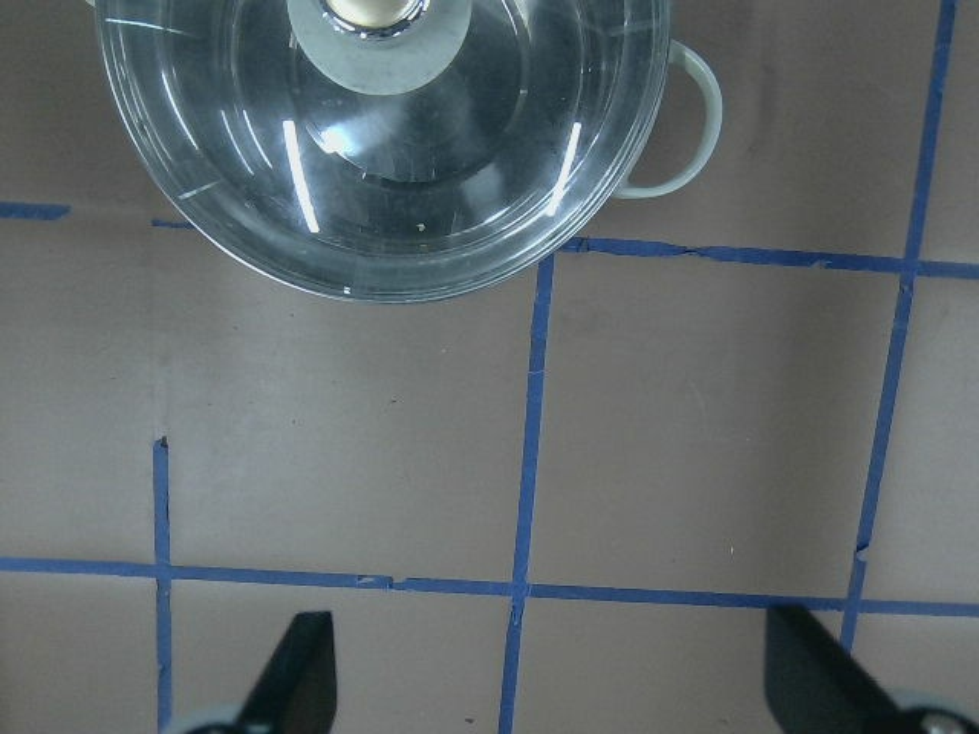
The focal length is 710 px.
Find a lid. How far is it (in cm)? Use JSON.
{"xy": [372, 149], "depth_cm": 41.5}
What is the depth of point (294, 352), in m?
0.465
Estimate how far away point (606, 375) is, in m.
0.472
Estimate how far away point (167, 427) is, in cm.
47.2
